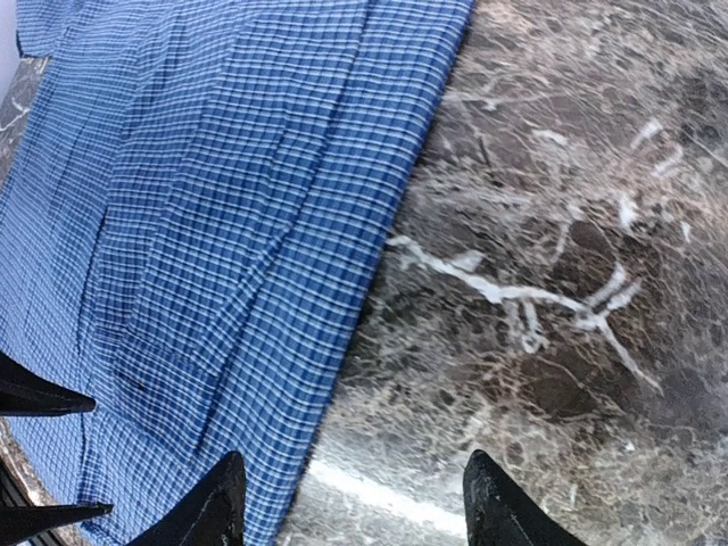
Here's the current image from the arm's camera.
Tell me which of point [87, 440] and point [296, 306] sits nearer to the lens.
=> Point [296, 306]
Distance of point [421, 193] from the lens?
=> 167 millimetres
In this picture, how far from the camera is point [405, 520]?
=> 152 millimetres
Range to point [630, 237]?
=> 135 millimetres
